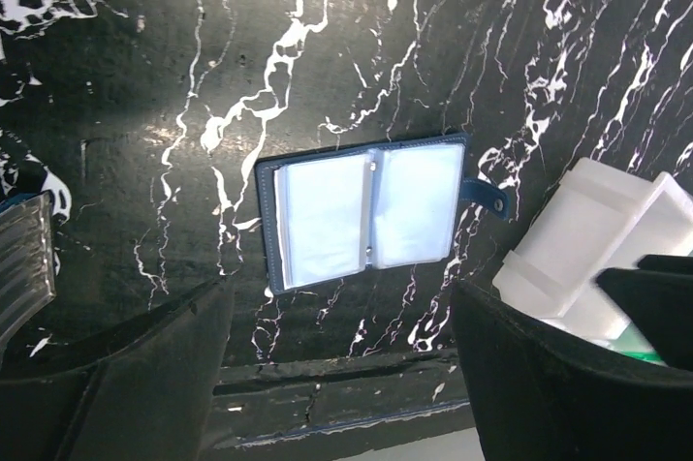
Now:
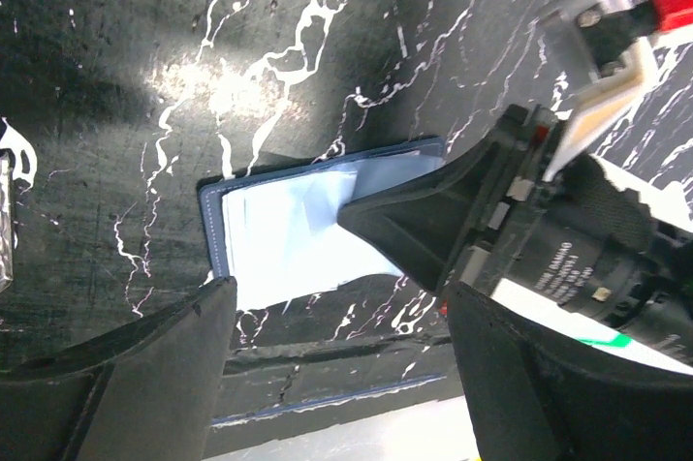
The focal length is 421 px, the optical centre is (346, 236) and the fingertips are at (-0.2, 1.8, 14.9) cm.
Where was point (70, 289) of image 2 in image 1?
[103, 306]
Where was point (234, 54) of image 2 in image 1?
[215, 101]
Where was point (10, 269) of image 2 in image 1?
[53, 287]
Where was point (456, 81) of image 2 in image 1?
[421, 103]
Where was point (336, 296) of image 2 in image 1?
[344, 311]
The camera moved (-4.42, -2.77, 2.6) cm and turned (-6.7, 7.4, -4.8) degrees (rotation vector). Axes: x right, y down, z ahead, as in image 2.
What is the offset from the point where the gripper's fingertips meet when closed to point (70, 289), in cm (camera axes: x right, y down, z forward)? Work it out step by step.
Same point in image 1: (103, 306)
Lens distortion: small
With the camera's turn undone = (103, 306) rotated by (6.7, -7.4, 4.8) degrees = (24, 236)
Disparity in y = 236 - 289 = -53 px
Pixels from centre = 236 - 236 = 0 px
Depth = (focal length * move down - pixels from centre * move ahead) / disparity = (421 * (-2.77) - 0 * 2.6) / (-53) = (-1166.17 - 0) / (-53) = -1166.17 / (-53) = 22.0 cm
Right of the camera ≈ -14.6 cm
Down from the camera ≈ 2.8 cm
From the fingertips = (right, down, depth) - fingertips = (-14.6, 2.8, 22.0) - (-0.2, 1.8, 14.9) = (-14.4, 1.0, 7.1) cm
If I closed now, would that point be between the fingertips? no
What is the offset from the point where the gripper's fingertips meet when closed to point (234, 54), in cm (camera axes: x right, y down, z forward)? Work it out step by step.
Same point in image 1: (215, 101)
Lens distortion: small
With the camera's turn undone = (215, 101) rotated by (6.7, -7.4, 4.8) degrees = (160, 22)
Disparity in x = 160 - 234 = -74 px
Pixels from centre = 160 - 346 = -186 px
Depth = (focal length * move right - pixels from centre * move ahead) / disparity = (421 * (-4.42) - (-186) * 2.6) / (-74) = (-1860.82 - (-483.6)) / (-74) = -1377.22 / (-74) = 18.6 cm
Right of the camera = (x - centre x) * depth / focal length = (234 - 346) * 18.6 / 421 = -4.9 cm
Down from the camera = (y - centre y) * depth / focal length = (54 - 236) * 18.6 / 421 = -8.0 cm
From the fingertips = (right, down, depth) - fingertips = (-4.9, -8.0, 18.6) - (-0.2, 1.8, 14.9) = (-4.7, -9.8, 3.7) cm
If I closed now, would that point be between the fingertips? no
